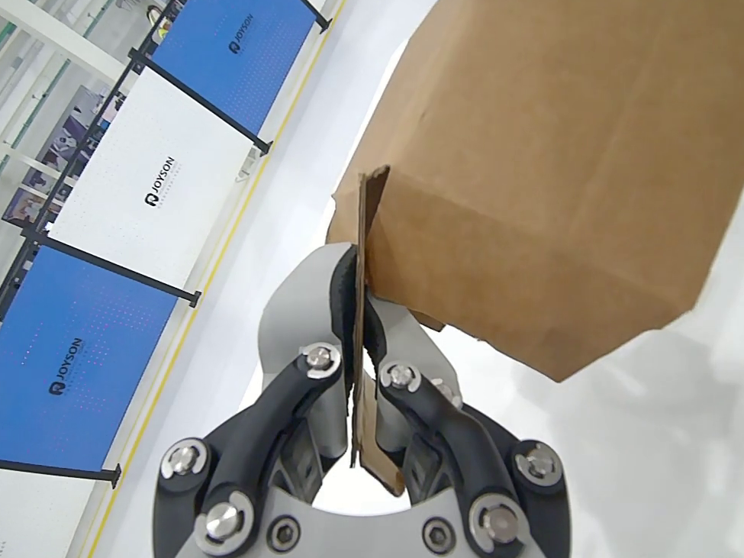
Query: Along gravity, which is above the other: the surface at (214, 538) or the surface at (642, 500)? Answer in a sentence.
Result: The surface at (214, 538) is higher.
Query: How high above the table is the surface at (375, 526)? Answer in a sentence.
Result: Its height is 254 mm.
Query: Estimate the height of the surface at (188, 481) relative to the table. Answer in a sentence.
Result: It's 274 mm up.
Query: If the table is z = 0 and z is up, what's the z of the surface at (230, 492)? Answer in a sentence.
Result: It's 271 mm up.
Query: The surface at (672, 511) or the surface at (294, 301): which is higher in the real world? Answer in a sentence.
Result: The surface at (294, 301) is higher.
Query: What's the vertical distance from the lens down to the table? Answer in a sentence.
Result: It's 309 mm up.
